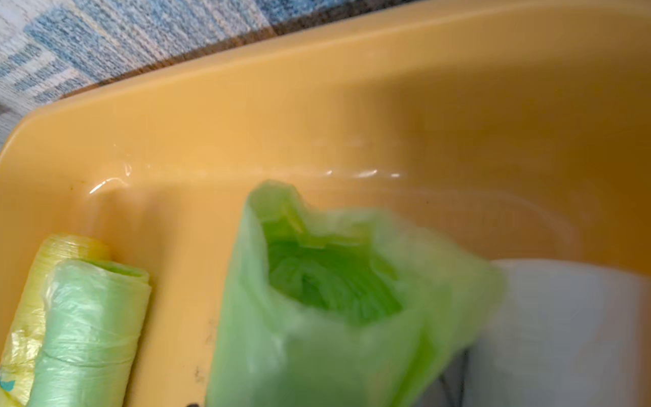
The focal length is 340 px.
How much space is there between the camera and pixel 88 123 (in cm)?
19.1

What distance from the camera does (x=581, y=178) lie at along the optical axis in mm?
128

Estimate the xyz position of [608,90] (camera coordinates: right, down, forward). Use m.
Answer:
(0.070, -0.026, 0.102)

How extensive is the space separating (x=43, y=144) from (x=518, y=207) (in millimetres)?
277

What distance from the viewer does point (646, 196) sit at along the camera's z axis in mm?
112

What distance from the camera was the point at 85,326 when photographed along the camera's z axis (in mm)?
166

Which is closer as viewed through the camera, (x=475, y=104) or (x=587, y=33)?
(x=587, y=33)

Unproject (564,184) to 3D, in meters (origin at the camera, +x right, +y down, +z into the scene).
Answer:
(0.079, -0.005, 0.132)

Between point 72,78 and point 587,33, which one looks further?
point 72,78

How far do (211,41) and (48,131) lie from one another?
0.432ft

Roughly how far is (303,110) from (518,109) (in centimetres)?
7.2

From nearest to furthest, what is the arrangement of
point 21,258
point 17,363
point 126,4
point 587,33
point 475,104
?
point 587,33
point 475,104
point 126,4
point 17,363
point 21,258

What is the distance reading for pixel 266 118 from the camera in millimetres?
151

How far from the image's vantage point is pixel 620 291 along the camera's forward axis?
0.307 ft

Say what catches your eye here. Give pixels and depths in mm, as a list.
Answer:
- white roll (554, 383): 92 mm
- orange-yellow storage box (318, 65): 121 mm

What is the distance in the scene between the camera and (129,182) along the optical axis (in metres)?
0.24

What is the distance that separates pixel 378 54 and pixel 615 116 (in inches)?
2.52

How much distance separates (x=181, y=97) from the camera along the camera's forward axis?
0.15m
